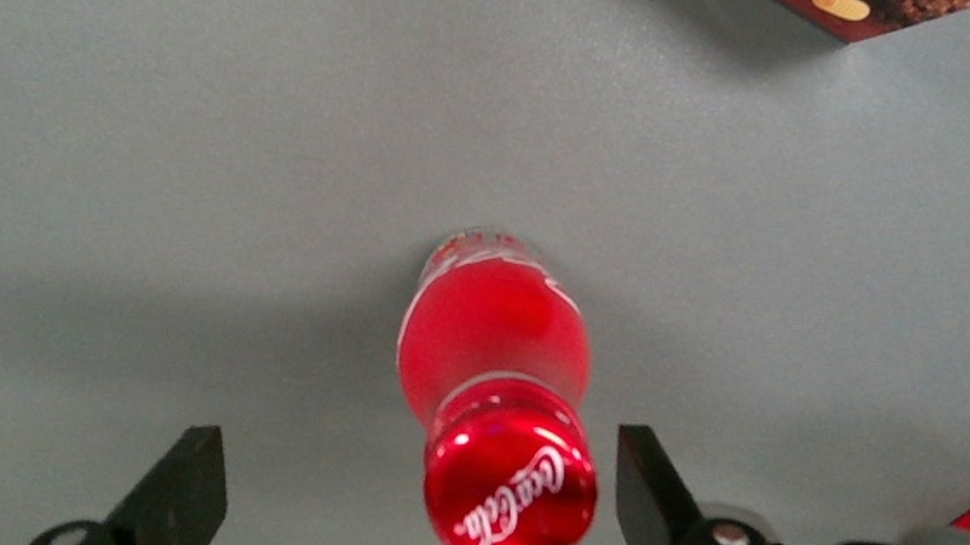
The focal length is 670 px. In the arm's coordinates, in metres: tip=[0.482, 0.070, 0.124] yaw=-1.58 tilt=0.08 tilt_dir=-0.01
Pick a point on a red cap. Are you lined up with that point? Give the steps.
Red cap: at (511, 490)
Spot straight below the gripper: (414, 434)
Offset right in the image ≈ 0.019 m
Offset up in the image ≈ 0.011 m (measured parallel to the ground, though from here the point appears below the landing spot)
Image right, in the arm's axes = (cos(yaw), sin(yaw)) = (cos(-1.58), sin(-1.58)) = (-0.009, -1.000)
Image up, in the arm's axes = (-sin(yaw), cos(yaw)) = (1.000, -0.009)
Move = offset right × image right + offset up × image up = 0.019 × (-0.009, -1.000) + 0.011 × (1.000, -0.009) = (0.011, -0.019) m
New position = tip + move = (0.482, 0.070) + (0.011, -0.019) = (0.493, 0.051) m
Length of the move = √(0.011² + (-0.019)²) = 0.022 m
Lined up (within 0.02 m)? 0.022 ≥ 0.02, so no
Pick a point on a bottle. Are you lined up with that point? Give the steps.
Bottle: at (491, 342)
Spot straight below the gripper: (414, 434)
Offset right in the image ≈ 0.019 m
Offset up in the image ≈ 0.023 m
Image right, in the arm's axes = (cos(yaw), sin(yaw)) = (cos(-1.58), sin(-1.58)) = (-0.009, -1.000)
Image up, in the arm's axes = (-sin(yaw), cos(yaw)) = (1.000, -0.009)
Move = offset right × image right + offset up × image up = 0.019 × (-0.009, -1.000) + 0.023 × (1.000, -0.009) = (0.023, -0.019) m
New position = tip + move = (0.482, 0.070) + (0.023, -0.019) = (0.505, 0.051) m
Length of the move = √(0.023² + (-0.019)²) = 0.030 m
Lined up (within 0.02 m)? 0.030 ≥ 0.02, so no
